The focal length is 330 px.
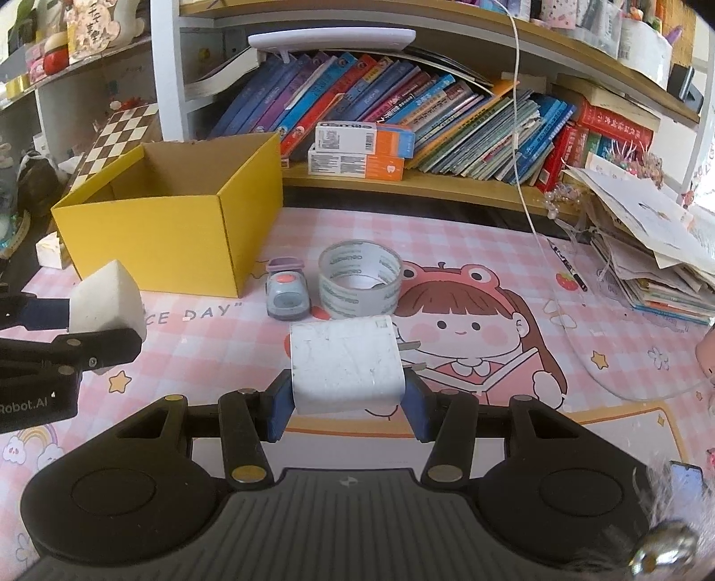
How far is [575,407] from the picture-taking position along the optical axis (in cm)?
24.6

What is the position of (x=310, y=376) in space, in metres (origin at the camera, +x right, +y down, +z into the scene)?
(-0.015, 0.032, 0.130)

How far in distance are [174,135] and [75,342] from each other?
1.409 feet

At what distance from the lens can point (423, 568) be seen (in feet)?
0.11

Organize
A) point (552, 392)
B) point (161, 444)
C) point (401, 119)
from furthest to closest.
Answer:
point (401, 119)
point (552, 392)
point (161, 444)

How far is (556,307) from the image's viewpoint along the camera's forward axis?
349 millimetres

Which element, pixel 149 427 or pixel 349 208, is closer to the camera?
pixel 149 427

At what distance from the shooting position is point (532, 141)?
469 mm

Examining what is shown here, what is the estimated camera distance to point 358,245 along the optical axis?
349 millimetres

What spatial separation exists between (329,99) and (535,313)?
42.7cm

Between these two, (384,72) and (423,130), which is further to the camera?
(423,130)

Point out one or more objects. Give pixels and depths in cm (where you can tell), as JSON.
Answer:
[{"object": "open yellow box", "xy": [174, 237], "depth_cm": 28.6}, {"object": "toy car", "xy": [287, 297], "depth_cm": 29.8}, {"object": "white cable", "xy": [515, 111]}, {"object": "pink checked desk mat", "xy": [447, 250], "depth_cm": 42.3}, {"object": "white plug adapter", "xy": [346, 364], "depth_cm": 13.4}]

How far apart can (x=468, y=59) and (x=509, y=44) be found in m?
0.13

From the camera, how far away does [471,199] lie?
0.48 m

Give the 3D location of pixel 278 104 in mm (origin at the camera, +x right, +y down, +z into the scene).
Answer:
(-111, -311, 467)

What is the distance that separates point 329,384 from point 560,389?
25.5 cm

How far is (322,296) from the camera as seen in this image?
1.045ft

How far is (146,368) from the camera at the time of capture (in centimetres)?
26.2
